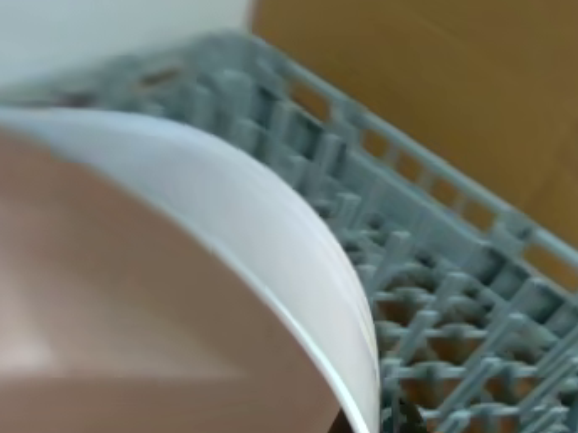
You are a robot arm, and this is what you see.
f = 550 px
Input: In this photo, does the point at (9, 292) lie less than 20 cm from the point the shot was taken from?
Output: Yes.
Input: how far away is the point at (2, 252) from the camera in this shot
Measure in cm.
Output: 13.7 cm.
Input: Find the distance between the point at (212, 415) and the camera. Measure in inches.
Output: 5.6 in.
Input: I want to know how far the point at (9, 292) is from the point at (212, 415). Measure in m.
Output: 0.059 m.
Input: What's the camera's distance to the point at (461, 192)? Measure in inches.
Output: 19.1 in.
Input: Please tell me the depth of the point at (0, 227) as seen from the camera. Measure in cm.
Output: 13.2 cm.
